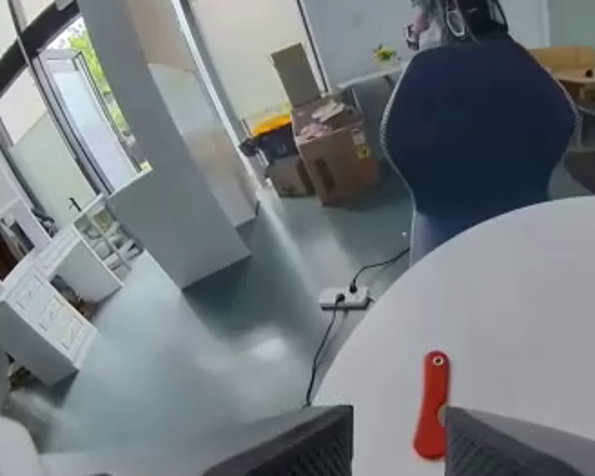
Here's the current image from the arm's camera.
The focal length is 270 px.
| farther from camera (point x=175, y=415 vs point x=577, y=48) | Point x=577, y=48 |
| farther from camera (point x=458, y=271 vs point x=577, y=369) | Point x=458, y=271 |
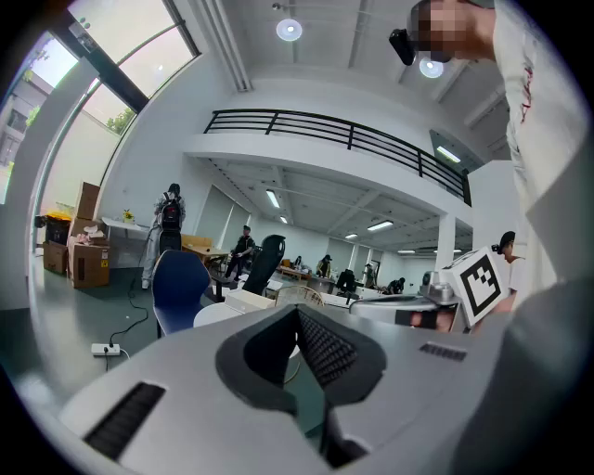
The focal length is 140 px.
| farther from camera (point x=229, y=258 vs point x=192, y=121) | Point x=229, y=258 |
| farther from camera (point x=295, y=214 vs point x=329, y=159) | Point x=295, y=214 |
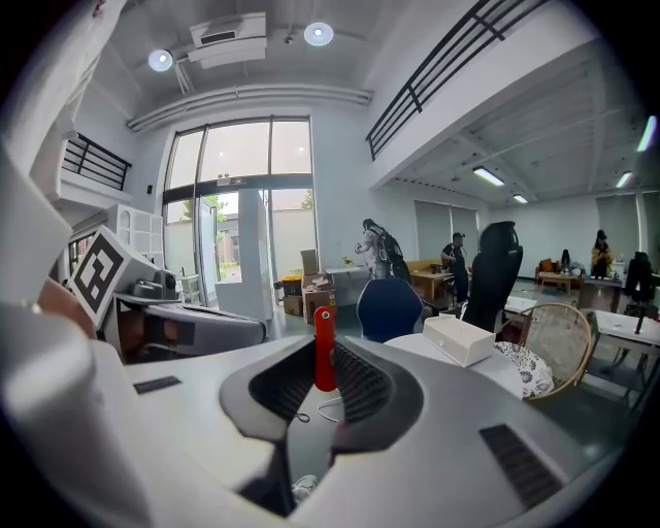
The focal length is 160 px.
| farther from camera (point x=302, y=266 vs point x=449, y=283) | Point x=449, y=283 |
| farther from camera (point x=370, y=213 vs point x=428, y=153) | Point x=370, y=213 |
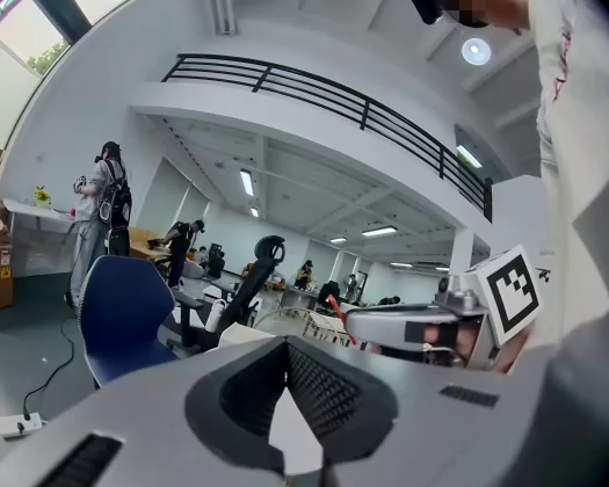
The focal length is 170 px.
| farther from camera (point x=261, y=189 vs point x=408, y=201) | Point x=261, y=189 |
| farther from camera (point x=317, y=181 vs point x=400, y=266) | Point x=400, y=266 |
